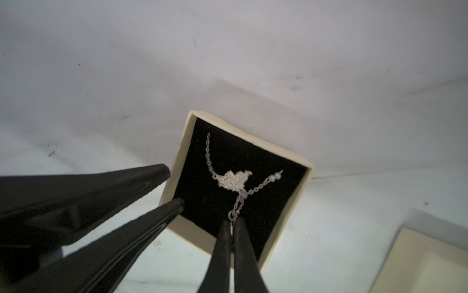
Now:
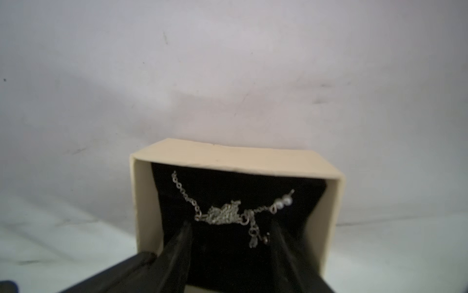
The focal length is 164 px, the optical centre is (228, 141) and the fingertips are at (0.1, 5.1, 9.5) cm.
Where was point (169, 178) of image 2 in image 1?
[203, 137]
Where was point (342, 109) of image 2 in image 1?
[309, 95]
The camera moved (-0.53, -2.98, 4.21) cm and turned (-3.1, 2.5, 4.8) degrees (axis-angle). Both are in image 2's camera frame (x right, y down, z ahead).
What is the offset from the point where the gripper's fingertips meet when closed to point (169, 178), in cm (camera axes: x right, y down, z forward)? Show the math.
Match in image 1: (203, 137)
Lens distortion: small
Corrected for the turn = (203, 137) rotated by (3.1, -2.5, -4.8) degrees = (195, 130)
Shift in y = 130 − 178 = -48 px
Pixels from centre = 130 − 141 = -11 px
Depth = (focal length × move down − pixels from centre × move ahead) / shift = (164 × (-2.98) − (-11) × 4.21) / (-48) = (-488.72 − (-46.31)) / (-48) = -442.41 / (-48) = 9.2 cm
Right of the camera = (x − centre x) × depth / focal length = (169 − 228) × 9.2 / 164 = -3.3 cm
Down from the camera = (y − centre y) × depth / focal length = (178 − 141) × 9.2 / 164 = 2.1 cm
From the fingertips = (right, down, depth) − fingertips = (-3.3, 2.1, 9.2) − (0.1, 5.1, 9.5) = (-3.4, -3.0, -0.3) cm
Between the fingers? no
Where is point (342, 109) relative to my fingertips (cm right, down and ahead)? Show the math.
Match in image 1: (309, 95)
Lens distortion: small
Corrected for the turn = (309, 95) rotated by (3.1, -2.5, -4.8) degrees = (297, 80)
Shift in x = 297 − 342 = -45 px
Pixels from centre = 297 − 228 = 69 px
Depth = (focal length × move right − pixels from centre × move ahead) / shift = (164 × (-0.53) − 69 × 4.21) / (-45) = (-86.92 − 290.49) / (-45) = -377.41 / (-45) = 8.4 cm
Right of the camera = (x − centre x) × depth / focal length = (342 − 228) × 8.4 / 164 = 5.8 cm
Down from the camera = (y − centre y) × depth / focal length = (109 − 141) × 8.4 / 164 = -1.6 cm
From the fingertips = (right, down, depth) − fingertips = (5.8, -1.6, 8.4) − (0.1, 5.1, 9.5) = (5.7, -6.7, -1.1) cm
Between the fingers? no
